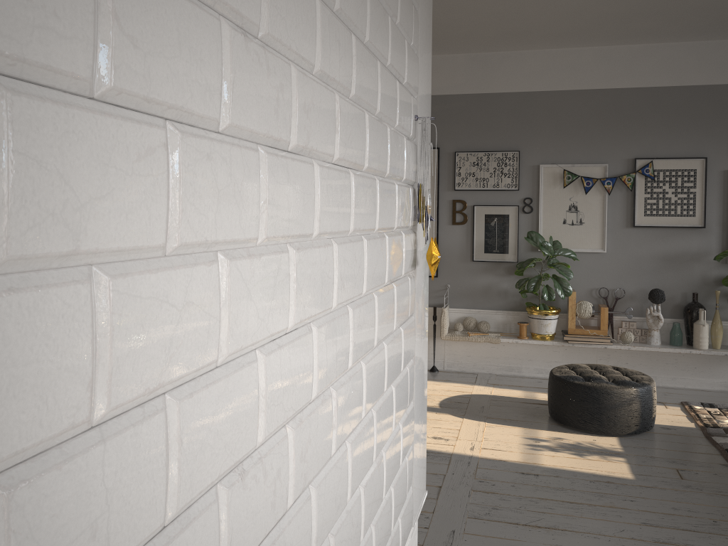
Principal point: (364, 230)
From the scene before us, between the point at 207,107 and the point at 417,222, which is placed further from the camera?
the point at 417,222

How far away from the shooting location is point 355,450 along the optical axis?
3.76 feet

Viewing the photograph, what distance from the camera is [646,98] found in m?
5.52

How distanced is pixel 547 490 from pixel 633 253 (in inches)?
113

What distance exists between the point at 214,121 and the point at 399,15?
97 centimetres

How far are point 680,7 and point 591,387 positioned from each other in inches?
110

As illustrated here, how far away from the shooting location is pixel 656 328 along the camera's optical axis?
5.35 meters

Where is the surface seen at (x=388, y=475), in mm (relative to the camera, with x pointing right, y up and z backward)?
(56, -557, -1429)

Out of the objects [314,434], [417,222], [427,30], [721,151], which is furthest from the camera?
[721,151]

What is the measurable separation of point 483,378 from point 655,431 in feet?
5.39

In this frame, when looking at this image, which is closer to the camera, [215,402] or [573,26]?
[215,402]

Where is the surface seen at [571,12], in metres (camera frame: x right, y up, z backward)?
(1.54, 1.62, -4.68)

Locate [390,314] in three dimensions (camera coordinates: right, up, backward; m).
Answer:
(0.06, -0.19, -1.42)

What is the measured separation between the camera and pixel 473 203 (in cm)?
592

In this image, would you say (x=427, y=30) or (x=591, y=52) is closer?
(x=427, y=30)

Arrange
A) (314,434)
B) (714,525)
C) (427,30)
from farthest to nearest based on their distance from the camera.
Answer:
(714,525), (427,30), (314,434)

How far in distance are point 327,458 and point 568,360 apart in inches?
204

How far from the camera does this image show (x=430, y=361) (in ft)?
19.8

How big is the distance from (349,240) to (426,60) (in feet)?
3.14

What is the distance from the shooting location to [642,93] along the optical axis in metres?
5.53

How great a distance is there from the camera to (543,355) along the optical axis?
5789 millimetres

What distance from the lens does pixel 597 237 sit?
5.63 m

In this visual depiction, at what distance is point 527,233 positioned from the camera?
543 centimetres
